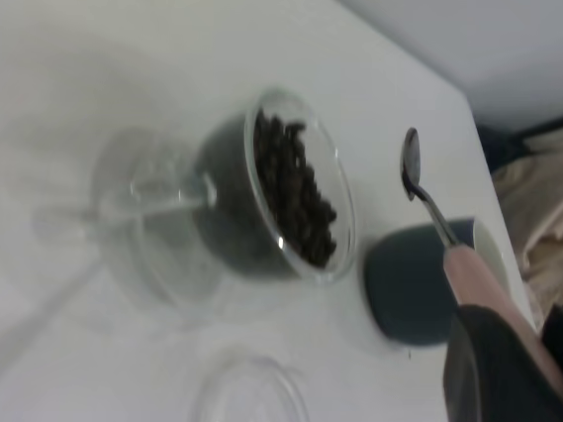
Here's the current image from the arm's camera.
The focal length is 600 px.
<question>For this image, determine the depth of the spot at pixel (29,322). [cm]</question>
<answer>22.5</answer>
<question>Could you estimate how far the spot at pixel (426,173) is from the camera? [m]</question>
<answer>0.687</answer>
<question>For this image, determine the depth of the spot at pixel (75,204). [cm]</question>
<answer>25.9</answer>
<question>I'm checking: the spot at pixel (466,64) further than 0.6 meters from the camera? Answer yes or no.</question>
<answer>yes</answer>
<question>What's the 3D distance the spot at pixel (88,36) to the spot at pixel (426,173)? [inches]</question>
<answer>18.5</answer>
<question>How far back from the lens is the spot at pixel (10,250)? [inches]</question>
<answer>8.9</answer>
